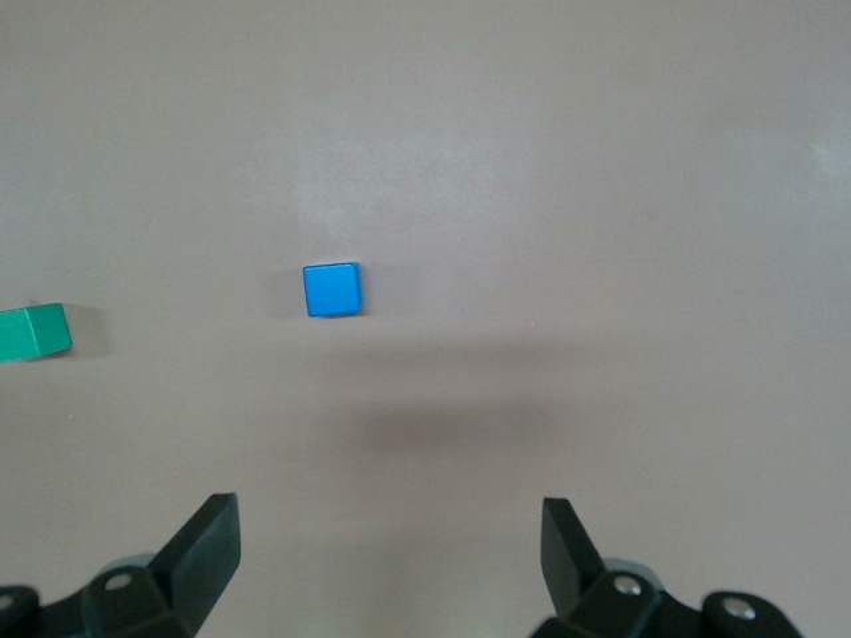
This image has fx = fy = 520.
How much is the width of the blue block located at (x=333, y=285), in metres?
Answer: I'd estimate 0.055 metres.
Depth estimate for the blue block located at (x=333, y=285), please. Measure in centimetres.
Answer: 50.8 centimetres or so.
